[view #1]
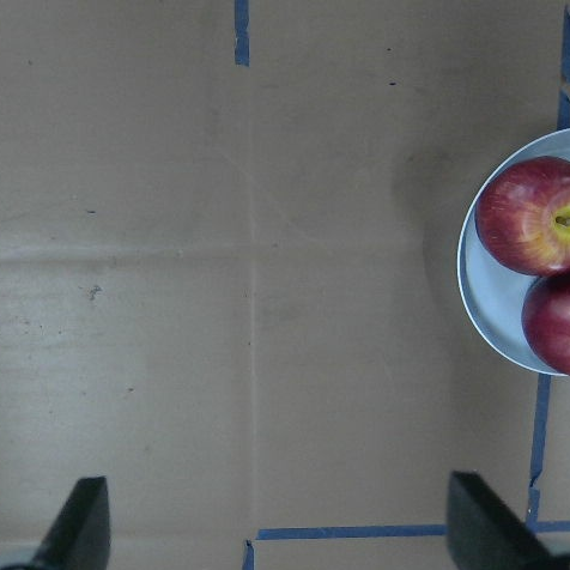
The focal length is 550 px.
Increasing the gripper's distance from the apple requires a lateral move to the left.
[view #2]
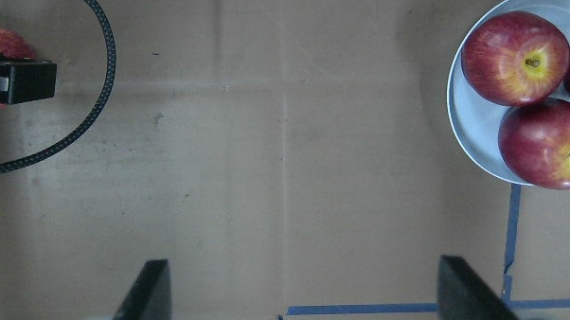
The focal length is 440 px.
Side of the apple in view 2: right.
